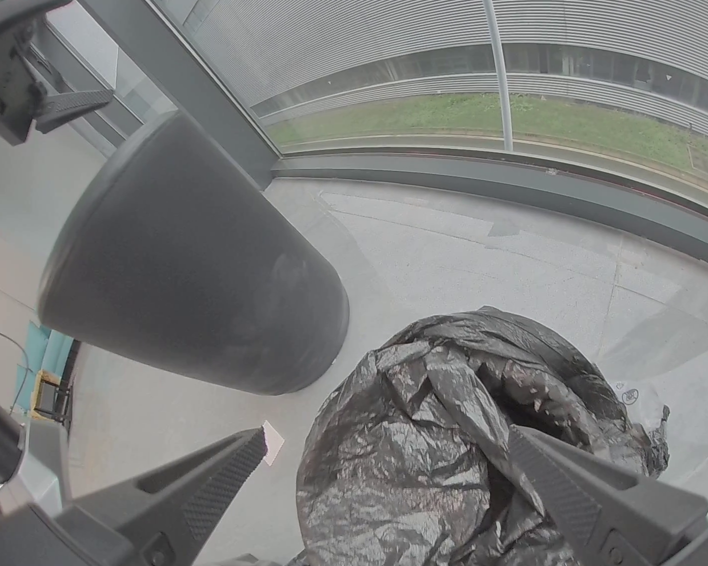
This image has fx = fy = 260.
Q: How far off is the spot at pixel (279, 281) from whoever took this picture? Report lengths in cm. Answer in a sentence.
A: The z-distance from the camera to the spot at pixel (279, 281) is 34.6 cm.
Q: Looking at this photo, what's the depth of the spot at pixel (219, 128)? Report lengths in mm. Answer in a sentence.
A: The spot at pixel (219, 128) is at a depth of 788 mm.
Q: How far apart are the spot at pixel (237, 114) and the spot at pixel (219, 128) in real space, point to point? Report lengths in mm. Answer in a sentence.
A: The vector from the spot at pixel (237, 114) to the spot at pixel (219, 128) has a length of 84 mm.
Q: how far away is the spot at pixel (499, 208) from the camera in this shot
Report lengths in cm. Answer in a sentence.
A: The spot at pixel (499, 208) appears at a camera distance of 47.8 cm.
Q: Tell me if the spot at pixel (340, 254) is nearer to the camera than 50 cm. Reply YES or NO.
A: NO
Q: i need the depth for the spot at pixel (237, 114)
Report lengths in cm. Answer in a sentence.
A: The camera is separated from the spot at pixel (237, 114) by 80.8 cm.
